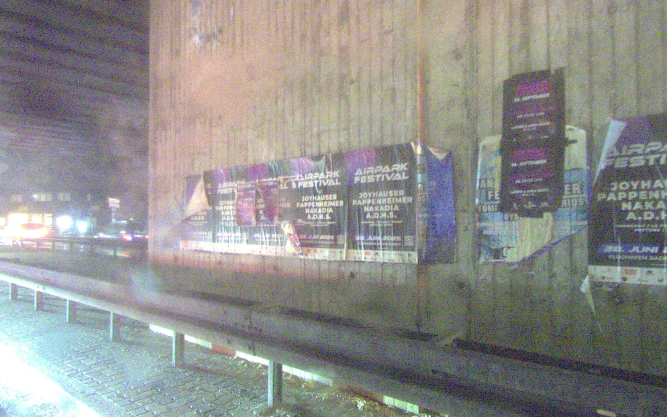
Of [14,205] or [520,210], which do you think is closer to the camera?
[520,210]

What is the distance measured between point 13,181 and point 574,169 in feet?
240

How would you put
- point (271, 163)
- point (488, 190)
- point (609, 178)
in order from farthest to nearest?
point (271, 163)
point (488, 190)
point (609, 178)

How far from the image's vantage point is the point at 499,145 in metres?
2.50

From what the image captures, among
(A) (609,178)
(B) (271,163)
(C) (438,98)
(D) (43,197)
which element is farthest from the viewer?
(D) (43,197)

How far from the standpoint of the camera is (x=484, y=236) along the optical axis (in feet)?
8.30

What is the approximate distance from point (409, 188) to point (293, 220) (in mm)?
1115

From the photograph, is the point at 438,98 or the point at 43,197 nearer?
the point at 438,98

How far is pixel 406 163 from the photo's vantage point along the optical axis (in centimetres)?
288

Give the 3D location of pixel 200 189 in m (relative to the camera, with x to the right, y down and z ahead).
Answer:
(-1.45, -0.19, 4.23)

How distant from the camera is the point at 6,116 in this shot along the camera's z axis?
12.6 m

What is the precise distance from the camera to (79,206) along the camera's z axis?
54253mm

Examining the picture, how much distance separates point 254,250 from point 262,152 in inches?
35.7

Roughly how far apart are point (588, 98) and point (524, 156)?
41 centimetres

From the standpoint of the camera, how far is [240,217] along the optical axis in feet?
12.6

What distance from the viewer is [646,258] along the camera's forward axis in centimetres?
206

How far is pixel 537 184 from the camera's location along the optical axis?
236 cm

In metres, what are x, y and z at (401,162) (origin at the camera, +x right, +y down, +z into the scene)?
(0.49, -0.32, 2.91)

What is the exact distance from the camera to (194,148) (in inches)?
171

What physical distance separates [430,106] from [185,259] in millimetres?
3099

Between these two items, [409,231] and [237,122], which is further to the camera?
[237,122]

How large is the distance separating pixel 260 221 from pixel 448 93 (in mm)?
1959

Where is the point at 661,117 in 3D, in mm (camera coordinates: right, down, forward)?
(1610, -435, 2066)
